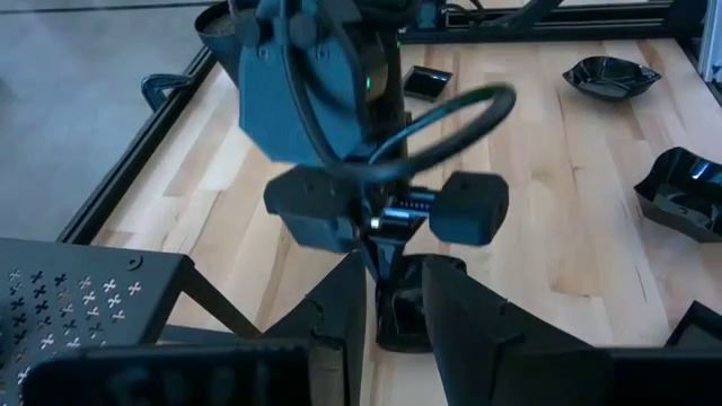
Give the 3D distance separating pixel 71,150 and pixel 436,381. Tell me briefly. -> roughly 2348mm
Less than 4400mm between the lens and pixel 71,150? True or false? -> true
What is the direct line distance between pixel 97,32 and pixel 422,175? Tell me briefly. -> Around 3410mm, point to point.
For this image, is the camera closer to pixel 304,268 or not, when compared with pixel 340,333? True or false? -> false
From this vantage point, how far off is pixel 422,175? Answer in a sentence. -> Its depth is about 422mm.
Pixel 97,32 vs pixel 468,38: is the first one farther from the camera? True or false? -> true
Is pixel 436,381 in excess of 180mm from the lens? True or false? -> true
